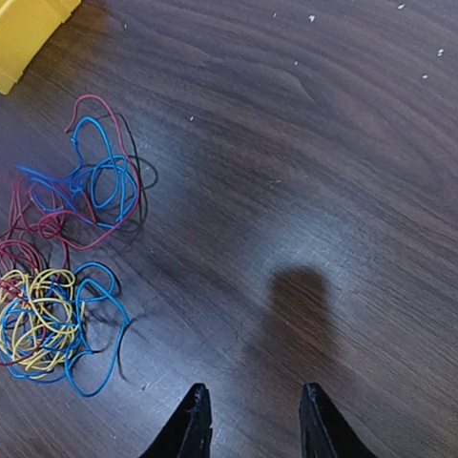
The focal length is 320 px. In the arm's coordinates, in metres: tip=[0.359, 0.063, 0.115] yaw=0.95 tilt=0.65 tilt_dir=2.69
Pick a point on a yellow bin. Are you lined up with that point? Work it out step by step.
Yellow bin: at (0, 35)
Where the gripper would land if it went straight down: (277, 350)
Gap right in the image ≈ -0.263 m
Gap up in the image ≈ 0.282 m
Image right, in the arm's axes = (cos(yaw), sin(yaw)) = (cos(0.95), sin(0.95)) = (0.582, 0.813)
Image up, in the arm's axes = (-sin(yaw), cos(yaw)) = (-0.813, 0.582)
Move = gap right * image right + gap up * image up = -0.263 * (0.582, 0.813) + 0.282 * (-0.813, 0.582) = (-0.382, -0.050) m
Goal = tip + move = (0.359, 0.063) + (-0.382, -0.050) = (-0.023, 0.013) m
Distance to move = sqrt((-0.382)^2 + (-0.050)^2) = 0.385 m
Lined up (within 0.02 m)? 0.385 >= 0.02, so no
